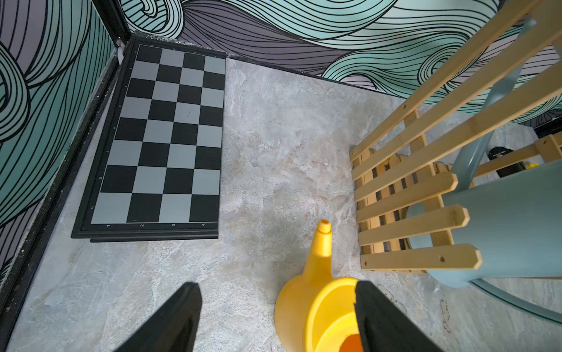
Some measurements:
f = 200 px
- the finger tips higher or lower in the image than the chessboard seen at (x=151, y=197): lower
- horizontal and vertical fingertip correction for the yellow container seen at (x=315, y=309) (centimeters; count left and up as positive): [-3.6, -10.4]
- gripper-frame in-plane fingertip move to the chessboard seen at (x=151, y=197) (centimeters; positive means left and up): [+16.3, -4.7]
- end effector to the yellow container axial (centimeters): 5.5
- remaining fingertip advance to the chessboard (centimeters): 15.6
